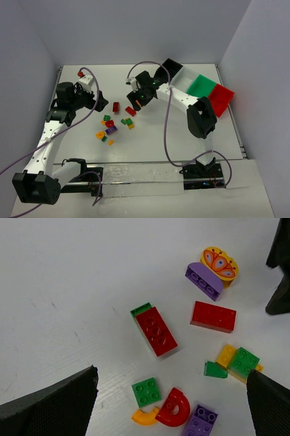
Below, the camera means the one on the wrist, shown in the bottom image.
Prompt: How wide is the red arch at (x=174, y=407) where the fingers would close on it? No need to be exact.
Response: The red arch at (x=174, y=407) is roughly 4 centimetres across.

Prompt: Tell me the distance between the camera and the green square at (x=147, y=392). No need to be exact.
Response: From the lens, the green square at (x=147, y=392) is about 34 centimetres away.

